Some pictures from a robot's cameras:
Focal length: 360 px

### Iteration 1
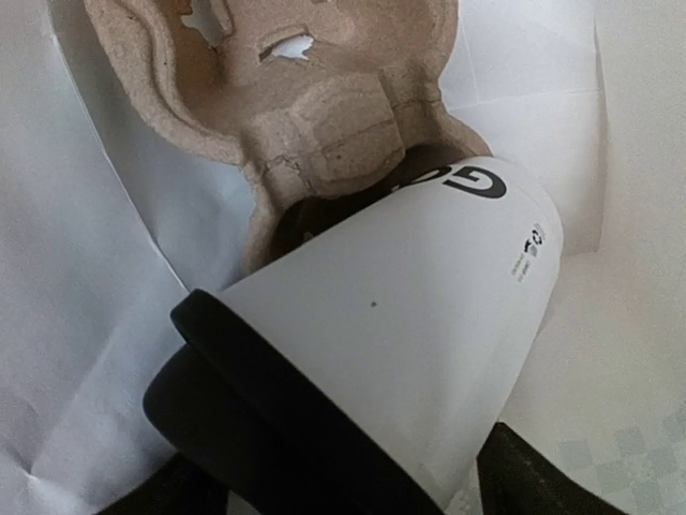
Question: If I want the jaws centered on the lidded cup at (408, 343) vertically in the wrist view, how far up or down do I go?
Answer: Up by 4.3 centimetres.


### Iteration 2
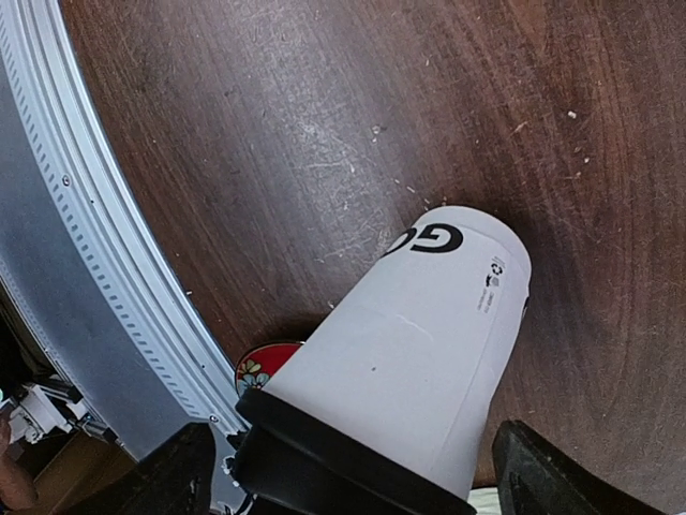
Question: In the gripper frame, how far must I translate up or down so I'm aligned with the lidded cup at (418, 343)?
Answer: Up by 2.6 centimetres.

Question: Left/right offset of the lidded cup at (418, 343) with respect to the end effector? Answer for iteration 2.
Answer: Right by 1.7 centimetres.


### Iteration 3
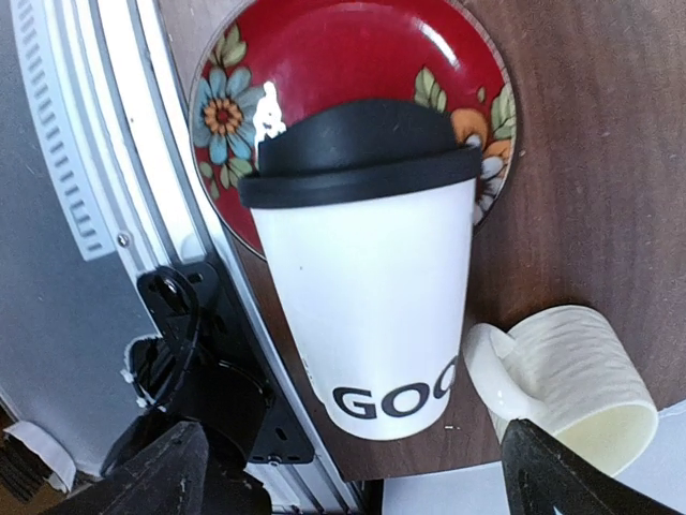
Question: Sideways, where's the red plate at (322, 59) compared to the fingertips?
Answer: Left by 1.4 centimetres.

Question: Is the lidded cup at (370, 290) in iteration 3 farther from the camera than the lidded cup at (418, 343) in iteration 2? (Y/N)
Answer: Y.

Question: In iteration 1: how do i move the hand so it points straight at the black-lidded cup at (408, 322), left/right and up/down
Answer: Right by 1.0 centimetres / up by 4.6 centimetres.

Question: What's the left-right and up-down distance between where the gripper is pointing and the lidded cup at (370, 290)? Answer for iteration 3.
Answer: Right by 0.5 centimetres / up by 2.9 centimetres.

